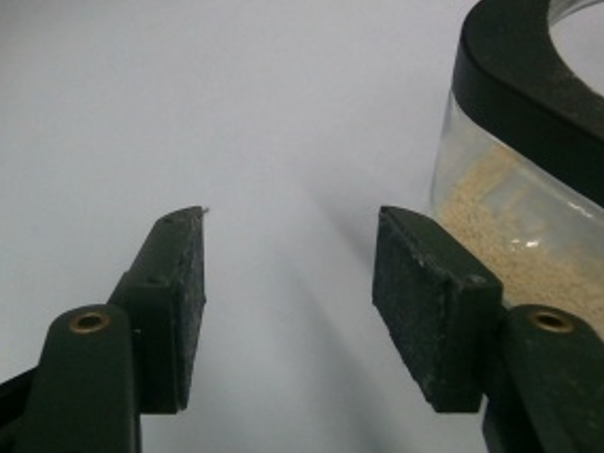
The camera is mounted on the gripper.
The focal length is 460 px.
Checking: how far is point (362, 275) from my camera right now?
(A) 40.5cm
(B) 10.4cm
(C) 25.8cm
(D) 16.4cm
D
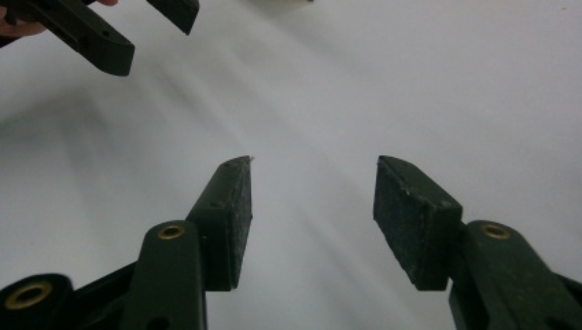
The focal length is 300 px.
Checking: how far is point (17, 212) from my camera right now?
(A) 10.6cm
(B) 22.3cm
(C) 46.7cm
B
